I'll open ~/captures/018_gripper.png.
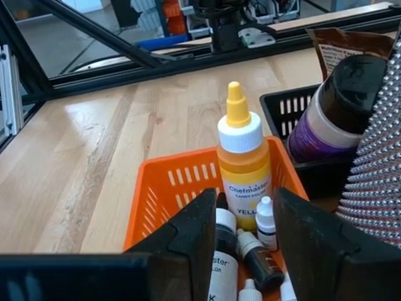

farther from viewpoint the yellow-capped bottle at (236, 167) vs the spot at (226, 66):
the spot at (226, 66)
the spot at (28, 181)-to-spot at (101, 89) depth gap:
18.1 centimeters
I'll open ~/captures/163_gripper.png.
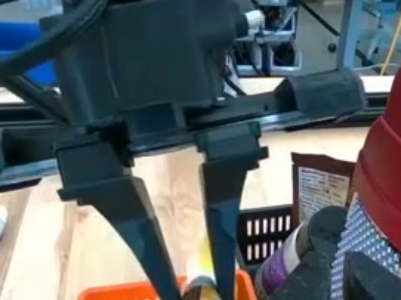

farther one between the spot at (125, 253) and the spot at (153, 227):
the spot at (125, 253)
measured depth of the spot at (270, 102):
21.6 centimeters
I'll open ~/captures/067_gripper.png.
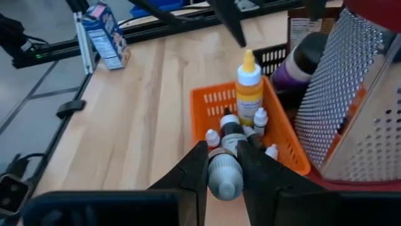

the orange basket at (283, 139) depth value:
23.8 centimeters
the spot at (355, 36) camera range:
14.3 centimeters
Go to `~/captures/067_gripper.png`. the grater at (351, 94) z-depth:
15.8 centimeters
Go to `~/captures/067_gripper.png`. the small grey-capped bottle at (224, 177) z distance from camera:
8.2 centimeters
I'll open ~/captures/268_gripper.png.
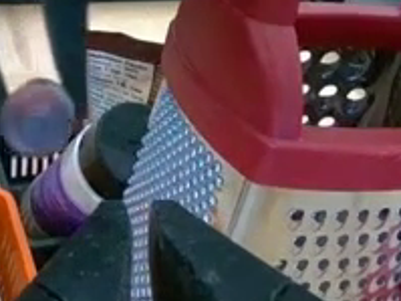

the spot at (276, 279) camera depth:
8.0 centimeters
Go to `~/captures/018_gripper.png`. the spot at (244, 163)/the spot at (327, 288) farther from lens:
the spot at (244, 163)
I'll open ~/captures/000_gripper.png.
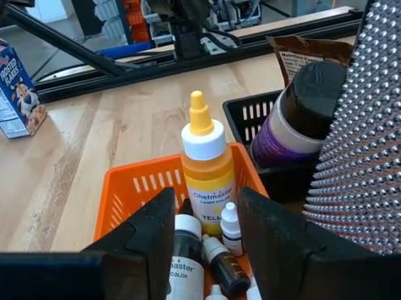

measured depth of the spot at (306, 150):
18.3 centimeters
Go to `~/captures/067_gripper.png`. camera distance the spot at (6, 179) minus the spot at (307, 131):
3.6 centimeters
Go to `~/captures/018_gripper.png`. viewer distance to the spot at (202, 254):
7.2 centimeters
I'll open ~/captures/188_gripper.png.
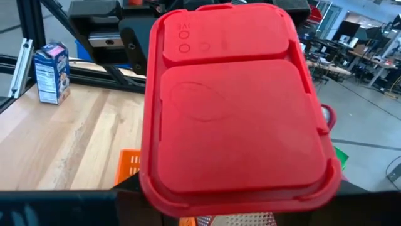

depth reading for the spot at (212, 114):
5.4 centimeters
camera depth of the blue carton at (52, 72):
43.8 centimeters
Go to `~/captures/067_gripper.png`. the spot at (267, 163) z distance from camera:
7.6 centimeters
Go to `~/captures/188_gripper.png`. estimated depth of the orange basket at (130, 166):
36.6 centimeters
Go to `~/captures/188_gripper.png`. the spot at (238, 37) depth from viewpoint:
6.4 centimeters
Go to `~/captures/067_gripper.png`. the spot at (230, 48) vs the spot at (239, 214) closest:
the spot at (239, 214)
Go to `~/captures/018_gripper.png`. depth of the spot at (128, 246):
16.2 centimeters
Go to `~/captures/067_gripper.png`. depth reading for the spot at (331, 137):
19.2 centimeters
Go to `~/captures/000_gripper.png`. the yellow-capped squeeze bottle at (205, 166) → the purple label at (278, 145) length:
6.0 centimeters
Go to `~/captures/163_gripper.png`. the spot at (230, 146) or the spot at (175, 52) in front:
the spot at (175, 52)
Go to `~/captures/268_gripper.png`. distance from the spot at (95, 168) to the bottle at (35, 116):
12.5 centimeters
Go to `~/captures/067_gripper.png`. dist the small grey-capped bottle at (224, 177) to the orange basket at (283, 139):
17.9 centimeters
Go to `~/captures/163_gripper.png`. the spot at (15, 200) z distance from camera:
51.1 centimeters
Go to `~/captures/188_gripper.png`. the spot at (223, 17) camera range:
6.8 centimeters
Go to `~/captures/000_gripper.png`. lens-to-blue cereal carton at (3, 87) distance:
34.9 centimeters
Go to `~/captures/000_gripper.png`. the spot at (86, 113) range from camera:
43.4 centimeters
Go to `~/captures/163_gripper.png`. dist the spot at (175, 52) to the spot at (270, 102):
6.8 centimeters
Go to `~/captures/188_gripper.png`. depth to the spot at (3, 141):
36.7 centimeters
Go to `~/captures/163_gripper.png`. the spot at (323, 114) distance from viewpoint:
20.5 centimeters
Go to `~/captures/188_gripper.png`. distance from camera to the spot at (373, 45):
431.3 centimeters
